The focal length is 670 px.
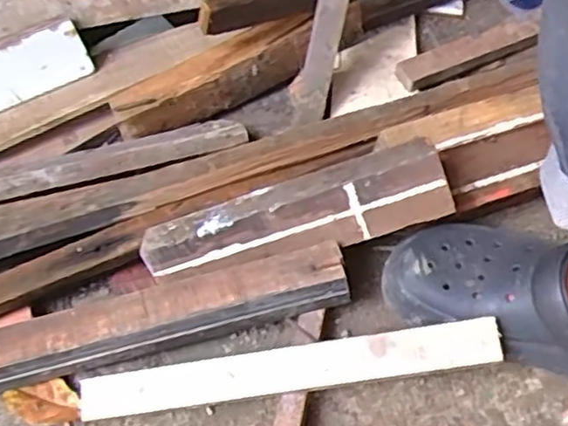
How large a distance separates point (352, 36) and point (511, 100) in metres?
0.207

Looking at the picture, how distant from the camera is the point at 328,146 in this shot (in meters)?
0.663

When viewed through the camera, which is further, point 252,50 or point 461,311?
point 252,50

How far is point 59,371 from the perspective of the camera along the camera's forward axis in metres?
0.597

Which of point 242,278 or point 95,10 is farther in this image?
point 95,10

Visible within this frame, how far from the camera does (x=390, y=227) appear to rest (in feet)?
1.907

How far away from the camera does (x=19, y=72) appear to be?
710mm

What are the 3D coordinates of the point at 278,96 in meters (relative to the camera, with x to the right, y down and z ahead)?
(-0.006, -0.132, 0.765)

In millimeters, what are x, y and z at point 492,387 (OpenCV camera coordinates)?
(183, 153, 587)

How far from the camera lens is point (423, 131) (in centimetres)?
63.9

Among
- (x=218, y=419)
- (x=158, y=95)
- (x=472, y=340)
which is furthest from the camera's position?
(x=158, y=95)

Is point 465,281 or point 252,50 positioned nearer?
point 465,281

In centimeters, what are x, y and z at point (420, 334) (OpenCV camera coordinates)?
(11.1, 9.9, 54.5)

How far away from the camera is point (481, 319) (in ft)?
1.751

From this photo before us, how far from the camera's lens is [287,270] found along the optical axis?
57.2 centimetres

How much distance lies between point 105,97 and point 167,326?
288 millimetres

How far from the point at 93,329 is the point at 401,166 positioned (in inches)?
11.43

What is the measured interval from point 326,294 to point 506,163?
220mm

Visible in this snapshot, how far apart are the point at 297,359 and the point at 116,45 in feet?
1.389

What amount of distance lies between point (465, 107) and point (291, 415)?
32.8 cm

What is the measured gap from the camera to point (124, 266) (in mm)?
652

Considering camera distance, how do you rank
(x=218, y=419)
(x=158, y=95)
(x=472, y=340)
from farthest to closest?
(x=158, y=95) → (x=218, y=419) → (x=472, y=340)

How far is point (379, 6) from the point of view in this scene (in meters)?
0.763
